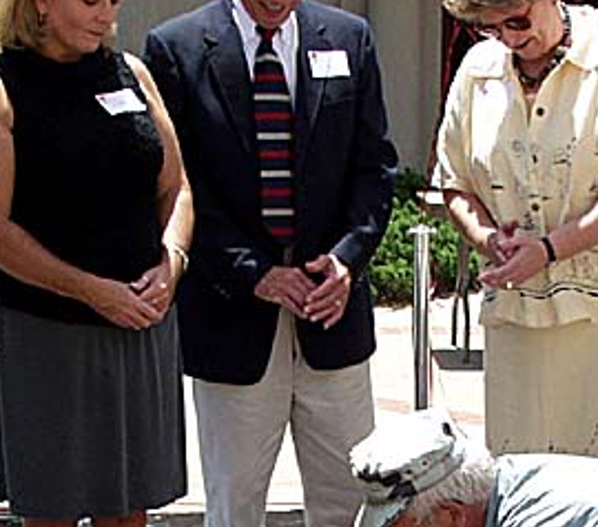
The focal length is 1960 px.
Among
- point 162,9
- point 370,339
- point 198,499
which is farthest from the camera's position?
point 162,9

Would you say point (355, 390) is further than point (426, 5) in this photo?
No

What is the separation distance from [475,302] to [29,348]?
7662 mm

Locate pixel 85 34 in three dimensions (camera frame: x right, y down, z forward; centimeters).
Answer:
(-38, -41, 353)

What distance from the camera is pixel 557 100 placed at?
3983 millimetres

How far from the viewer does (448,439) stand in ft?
9.59

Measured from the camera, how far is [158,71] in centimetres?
411

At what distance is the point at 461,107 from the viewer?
4.18m

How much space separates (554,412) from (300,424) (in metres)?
0.55

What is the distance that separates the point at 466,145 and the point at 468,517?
54.0 inches

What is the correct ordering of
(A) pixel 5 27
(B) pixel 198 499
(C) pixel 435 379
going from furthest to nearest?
(C) pixel 435 379 > (B) pixel 198 499 > (A) pixel 5 27

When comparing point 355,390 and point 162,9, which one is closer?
point 355,390

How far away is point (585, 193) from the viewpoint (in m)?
4.00

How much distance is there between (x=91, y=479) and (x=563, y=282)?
1.08 m

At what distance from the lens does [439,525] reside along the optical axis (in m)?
2.92

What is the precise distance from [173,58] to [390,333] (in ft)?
18.8

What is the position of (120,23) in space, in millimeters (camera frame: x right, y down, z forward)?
(-1151, -1547, 12743)

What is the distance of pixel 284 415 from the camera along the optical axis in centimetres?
416

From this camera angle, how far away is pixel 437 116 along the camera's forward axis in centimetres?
1284

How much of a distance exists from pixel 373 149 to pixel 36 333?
954 millimetres

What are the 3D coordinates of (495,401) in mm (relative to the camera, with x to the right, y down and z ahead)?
(416, 293, 4154)

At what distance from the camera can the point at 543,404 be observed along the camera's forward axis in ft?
13.3
